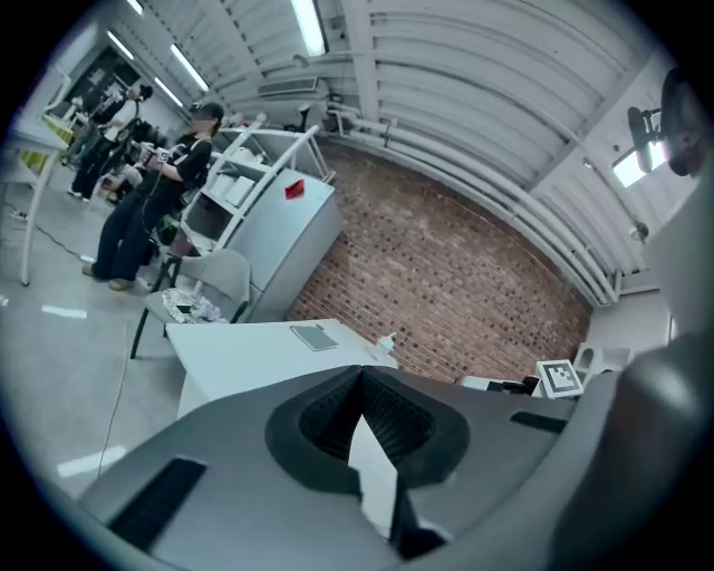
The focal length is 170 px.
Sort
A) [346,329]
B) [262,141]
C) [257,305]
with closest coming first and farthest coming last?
[257,305]
[346,329]
[262,141]

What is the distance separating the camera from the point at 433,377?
137.0 centimetres

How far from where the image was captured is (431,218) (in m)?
1.600

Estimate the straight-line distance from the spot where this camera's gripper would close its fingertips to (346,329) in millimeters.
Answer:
1196

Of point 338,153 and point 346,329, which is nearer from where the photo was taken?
point 346,329

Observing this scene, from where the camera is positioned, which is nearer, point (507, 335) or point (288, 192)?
point (288, 192)

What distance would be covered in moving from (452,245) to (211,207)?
2.639 m

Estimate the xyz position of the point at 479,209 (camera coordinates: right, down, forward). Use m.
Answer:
(1.332, -0.826, 1.560)

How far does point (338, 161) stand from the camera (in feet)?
6.049

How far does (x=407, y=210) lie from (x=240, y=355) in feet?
5.858

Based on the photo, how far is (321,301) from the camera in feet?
5.205

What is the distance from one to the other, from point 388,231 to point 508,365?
185.3 centimetres

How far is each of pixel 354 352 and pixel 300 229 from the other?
2.745 ft

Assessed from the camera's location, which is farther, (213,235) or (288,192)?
(213,235)

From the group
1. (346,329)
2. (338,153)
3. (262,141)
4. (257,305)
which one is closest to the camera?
(257,305)

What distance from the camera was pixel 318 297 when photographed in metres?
1.598

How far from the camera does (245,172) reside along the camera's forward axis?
1.335m

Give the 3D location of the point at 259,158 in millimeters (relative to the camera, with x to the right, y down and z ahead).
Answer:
(-976, -1221, 1291)

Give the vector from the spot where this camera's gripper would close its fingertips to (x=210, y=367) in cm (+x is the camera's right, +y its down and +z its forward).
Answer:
(-29.0, 10.7, 12.9)

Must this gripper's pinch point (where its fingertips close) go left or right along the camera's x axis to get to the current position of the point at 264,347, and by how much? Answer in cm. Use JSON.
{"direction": "left", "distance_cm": 27.7}

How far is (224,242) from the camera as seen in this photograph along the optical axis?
1.073 meters

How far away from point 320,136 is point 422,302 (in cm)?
261.0

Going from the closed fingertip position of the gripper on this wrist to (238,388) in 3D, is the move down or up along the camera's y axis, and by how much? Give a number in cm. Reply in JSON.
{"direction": "down", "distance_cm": 14.4}

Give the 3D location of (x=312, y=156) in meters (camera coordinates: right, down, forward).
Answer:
(-0.441, -1.210, 1.362)

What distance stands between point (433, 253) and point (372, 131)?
1562 millimetres

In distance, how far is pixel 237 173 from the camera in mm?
1459

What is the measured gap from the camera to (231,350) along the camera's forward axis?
324 mm
